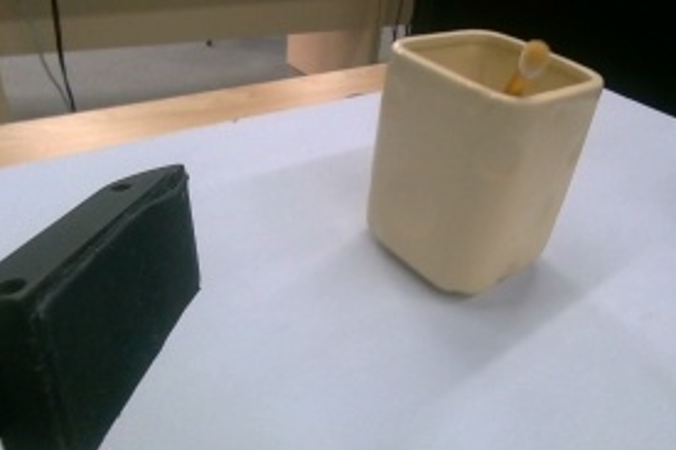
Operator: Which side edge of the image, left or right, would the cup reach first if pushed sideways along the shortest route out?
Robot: right
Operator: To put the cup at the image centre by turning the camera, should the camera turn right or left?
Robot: right
